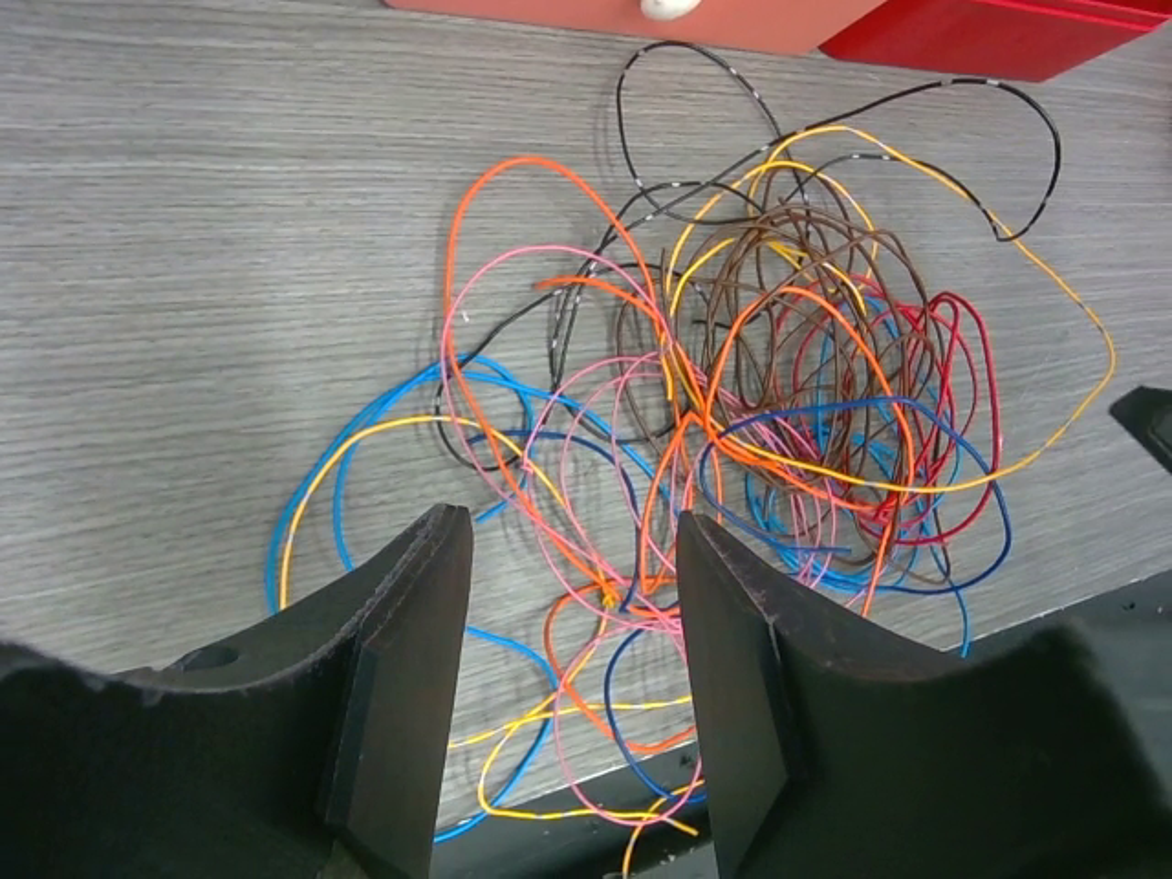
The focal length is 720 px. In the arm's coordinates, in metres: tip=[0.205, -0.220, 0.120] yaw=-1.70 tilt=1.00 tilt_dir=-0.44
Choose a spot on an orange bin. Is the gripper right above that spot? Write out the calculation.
Orange bin: pixel (762, 26)
Spot straight below the gripper: (439, 513)
Error right in the image ≈ 0.118 m
Error up in the image ≈ 0.189 m
Image right, in the arm's axes = (cos(yaw), sin(yaw)) = (cos(-1.70), sin(-1.70)) = (-0.129, -0.992)
Image up, in the arm's axes = (-sin(yaw), cos(yaw)) = (0.992, -0.129)
Move = error right × image right + error up × image up = 0.118 × (-0.129, -0.992) + 0.189 × (0.992, -0.129) = (0.172, -0.141) m
New position = tip + move = (0.205, -0.220) + (0.172, -0.141) = (0.377, -0.361) m
Distance to move = √(0.172² + (-0.141)²) = 0.222 m
Lined up (within 0.02 m)? 0.222 ≥ 0.02, so no
